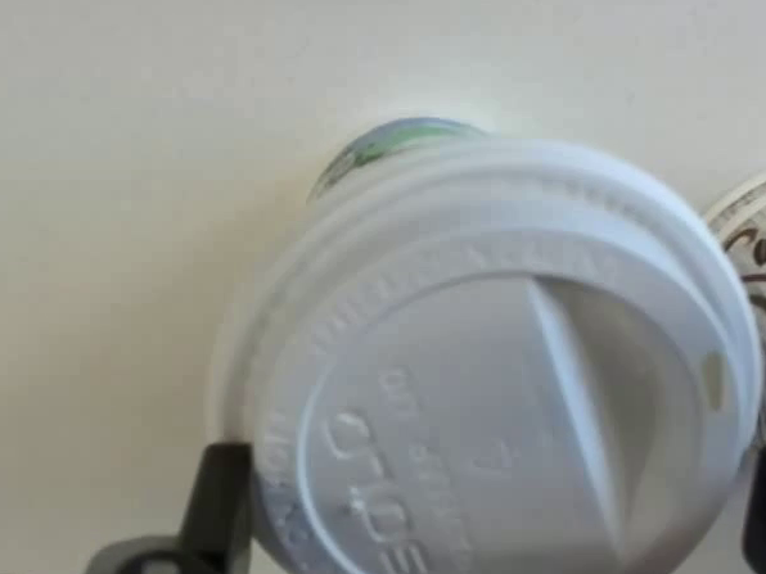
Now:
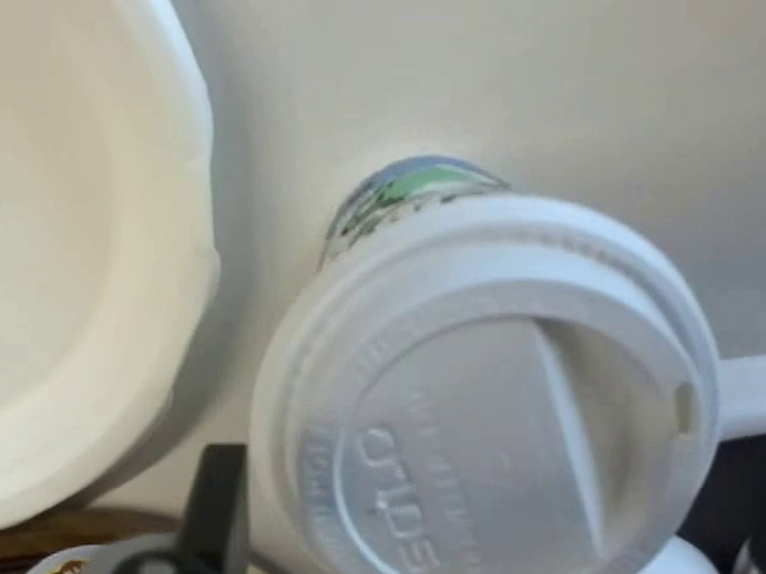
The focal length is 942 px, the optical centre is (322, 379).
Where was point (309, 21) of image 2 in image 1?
[11, 323]
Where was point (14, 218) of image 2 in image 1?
out of view
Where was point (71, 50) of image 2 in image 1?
out of view
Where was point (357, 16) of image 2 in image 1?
[58, 336]
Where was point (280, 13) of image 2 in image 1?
out of view
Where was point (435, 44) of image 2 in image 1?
[122, 382]
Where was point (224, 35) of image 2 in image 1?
out of view
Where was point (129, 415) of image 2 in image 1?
out of view
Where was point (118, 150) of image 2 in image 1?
out of view
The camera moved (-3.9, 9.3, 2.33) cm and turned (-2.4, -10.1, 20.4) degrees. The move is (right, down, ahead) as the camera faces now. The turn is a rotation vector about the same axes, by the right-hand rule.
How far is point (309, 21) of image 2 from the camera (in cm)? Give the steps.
Same point in image 1: (11, 323)
Lens distortion: small
Corrected for the turn = (11, 323) rotated by (2.4, 10.1, -20.4) degrees = (177, 366)
Disparity in y = 366 - 21 = 345 px
Pixels from centre = 366 - 379 = -13 px
Depth = (focal length × move down - pixels from centre × move ahead) / disparity = (942 × 9.3 - (-13) × 2.33) / 345 = (8760.6 - (-30.29)) / 345 = 8790.89 / 345 = 25.5 cm
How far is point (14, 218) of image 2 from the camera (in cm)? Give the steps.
Same point in image 1: out of view, so can't triangulate
Depth ≈ 27.5 cm
